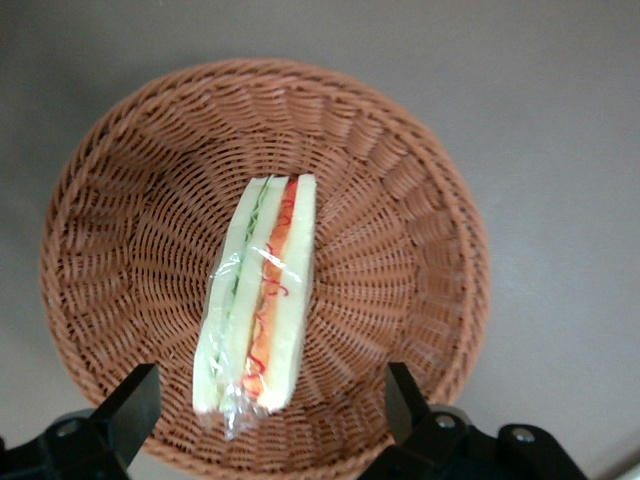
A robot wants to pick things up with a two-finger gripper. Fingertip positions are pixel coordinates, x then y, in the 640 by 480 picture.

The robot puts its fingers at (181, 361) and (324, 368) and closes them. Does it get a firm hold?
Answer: Yes

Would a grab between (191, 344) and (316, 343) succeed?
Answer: Yes

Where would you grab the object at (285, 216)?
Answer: [[187, 337], [316, 347]]

